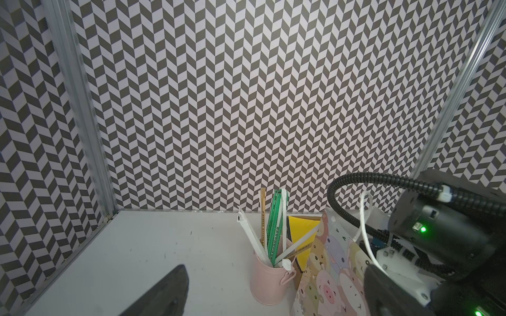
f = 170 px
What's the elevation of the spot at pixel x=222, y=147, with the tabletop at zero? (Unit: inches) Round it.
9 inches.
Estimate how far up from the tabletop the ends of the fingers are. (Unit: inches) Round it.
13 inches.
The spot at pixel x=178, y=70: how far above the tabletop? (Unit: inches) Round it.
17 inches.
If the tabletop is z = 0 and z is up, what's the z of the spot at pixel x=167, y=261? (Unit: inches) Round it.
0 inches.
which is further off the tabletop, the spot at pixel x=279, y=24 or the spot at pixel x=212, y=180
The spot at pixel x=279, y=24.
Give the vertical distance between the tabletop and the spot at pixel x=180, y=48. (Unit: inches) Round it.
19 inches.
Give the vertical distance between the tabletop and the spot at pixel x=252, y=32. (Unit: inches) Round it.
21 inches.
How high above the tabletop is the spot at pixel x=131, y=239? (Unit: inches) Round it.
0 inches.
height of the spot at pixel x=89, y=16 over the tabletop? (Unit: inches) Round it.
20 inches.
